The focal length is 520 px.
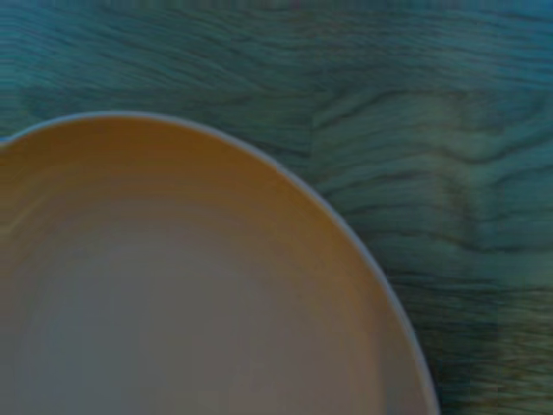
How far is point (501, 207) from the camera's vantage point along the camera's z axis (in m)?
0.147

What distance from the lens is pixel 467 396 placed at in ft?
0.493

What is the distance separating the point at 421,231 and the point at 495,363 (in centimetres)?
4.2

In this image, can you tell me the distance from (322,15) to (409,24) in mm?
27

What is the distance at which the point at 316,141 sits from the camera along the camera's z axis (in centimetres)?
16.3

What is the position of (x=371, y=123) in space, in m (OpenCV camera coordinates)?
(0.027, -0.027, 0.158)

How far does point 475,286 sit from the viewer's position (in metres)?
0.149

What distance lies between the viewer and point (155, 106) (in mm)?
180

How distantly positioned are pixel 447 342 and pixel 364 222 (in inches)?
1.66

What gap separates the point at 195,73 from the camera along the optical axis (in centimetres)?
17.6

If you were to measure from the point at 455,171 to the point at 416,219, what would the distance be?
18 millimetres

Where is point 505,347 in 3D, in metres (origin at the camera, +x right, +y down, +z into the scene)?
(0.063, 0.039, 0.147)

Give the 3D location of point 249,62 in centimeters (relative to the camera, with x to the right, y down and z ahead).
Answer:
(-1.1, -4.9, 17.1)

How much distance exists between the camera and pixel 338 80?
0.529ft

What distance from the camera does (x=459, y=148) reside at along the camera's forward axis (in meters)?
0.150

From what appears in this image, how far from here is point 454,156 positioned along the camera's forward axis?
151 mm

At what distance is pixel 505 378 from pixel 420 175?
0.062m

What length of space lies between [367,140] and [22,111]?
132mm
